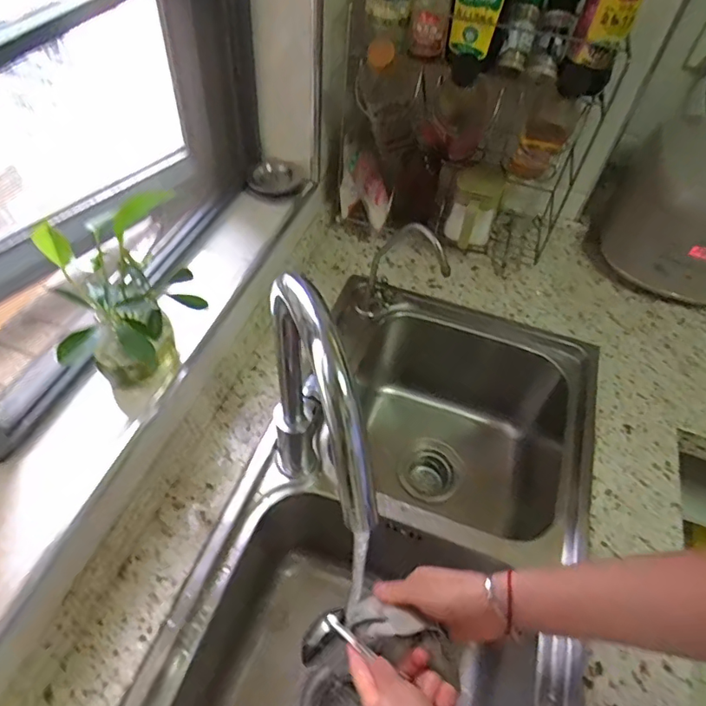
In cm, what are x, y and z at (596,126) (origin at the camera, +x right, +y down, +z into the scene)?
(32.8, -30.6, 69.5)

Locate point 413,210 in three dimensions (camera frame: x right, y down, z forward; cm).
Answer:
(10.0, -23.8, 86.0)

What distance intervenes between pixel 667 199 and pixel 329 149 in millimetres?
527

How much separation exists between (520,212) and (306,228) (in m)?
0.387

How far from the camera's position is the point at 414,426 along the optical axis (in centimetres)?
90.7

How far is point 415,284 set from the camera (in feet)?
2.776

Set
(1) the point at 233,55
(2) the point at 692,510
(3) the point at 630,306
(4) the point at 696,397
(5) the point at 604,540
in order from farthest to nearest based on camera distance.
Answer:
1. (2) the point at 692,510
2. (3) the point at 630,306
3. (4) the point at 696,397
4. (1) the point at 233,55
5. (5) the point at 604,540

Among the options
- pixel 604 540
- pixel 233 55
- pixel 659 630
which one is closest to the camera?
pixel 659 630

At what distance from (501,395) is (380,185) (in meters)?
0.408

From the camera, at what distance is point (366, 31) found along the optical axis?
0.676m

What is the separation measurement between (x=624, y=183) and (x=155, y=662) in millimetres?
1097

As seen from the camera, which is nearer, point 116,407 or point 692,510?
point 116,407

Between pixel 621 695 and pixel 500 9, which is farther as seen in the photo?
pixel 500 9

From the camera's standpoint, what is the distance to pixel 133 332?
0.463 metres

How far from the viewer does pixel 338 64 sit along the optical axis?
2.338 ft

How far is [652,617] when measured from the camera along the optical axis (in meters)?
0.399

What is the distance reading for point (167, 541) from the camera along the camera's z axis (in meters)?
0.570

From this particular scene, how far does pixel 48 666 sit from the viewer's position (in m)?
0.487

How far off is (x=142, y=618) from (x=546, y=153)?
0.712m

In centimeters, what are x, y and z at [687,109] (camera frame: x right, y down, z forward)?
(55.9, -40.7, 86.1)

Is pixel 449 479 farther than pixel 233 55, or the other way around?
pixel 449 479

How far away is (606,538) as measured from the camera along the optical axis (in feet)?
1.995

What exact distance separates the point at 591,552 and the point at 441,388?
0.385 m
